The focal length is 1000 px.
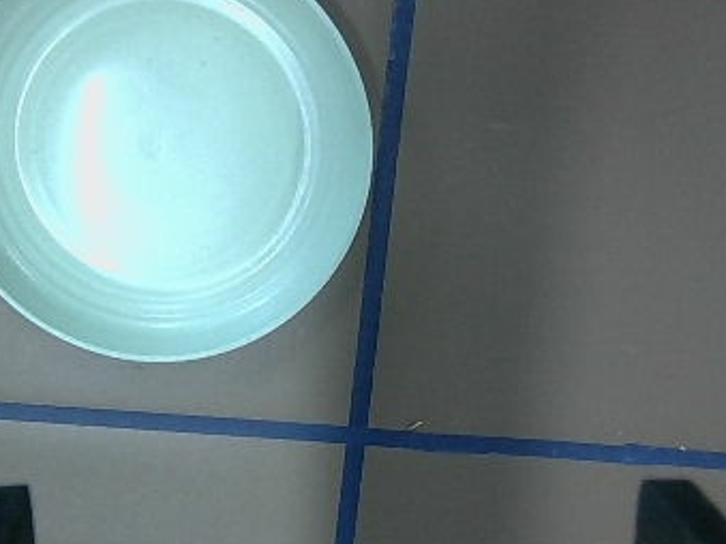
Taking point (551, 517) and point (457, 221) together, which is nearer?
point (457, 221)

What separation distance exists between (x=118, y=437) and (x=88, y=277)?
0.299ft

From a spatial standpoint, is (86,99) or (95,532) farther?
(95,532)

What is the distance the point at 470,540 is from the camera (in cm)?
54.2

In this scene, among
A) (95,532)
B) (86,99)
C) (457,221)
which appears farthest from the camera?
(95,532)

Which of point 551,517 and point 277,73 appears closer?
point 277,73

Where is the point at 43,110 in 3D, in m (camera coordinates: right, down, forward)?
(-0.147, -0.075, 0.451)

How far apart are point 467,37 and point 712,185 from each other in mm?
138

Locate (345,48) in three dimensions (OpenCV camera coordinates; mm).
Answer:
(-8, -98, 439)

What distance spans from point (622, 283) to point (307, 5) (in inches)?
8.12

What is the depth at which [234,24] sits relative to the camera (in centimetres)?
44.8

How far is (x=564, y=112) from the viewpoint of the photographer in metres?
0.48

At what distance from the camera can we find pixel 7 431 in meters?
0.50

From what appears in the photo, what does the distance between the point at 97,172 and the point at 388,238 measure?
143 mm

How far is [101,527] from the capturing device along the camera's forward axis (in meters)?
0.52

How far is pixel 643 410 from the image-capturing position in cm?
52.7

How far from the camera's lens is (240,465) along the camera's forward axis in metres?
0.52

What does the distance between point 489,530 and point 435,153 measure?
20.4cm

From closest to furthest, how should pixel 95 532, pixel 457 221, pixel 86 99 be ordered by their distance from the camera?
pixel 86 99 < pixel 457 221 < pixel 95 532

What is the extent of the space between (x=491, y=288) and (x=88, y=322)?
197 mm

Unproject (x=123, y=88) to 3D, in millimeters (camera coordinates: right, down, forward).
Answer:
(-110, -84, 453)

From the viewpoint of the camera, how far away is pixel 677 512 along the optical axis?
5.29 inches

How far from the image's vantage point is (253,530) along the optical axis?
53.1 centimetres
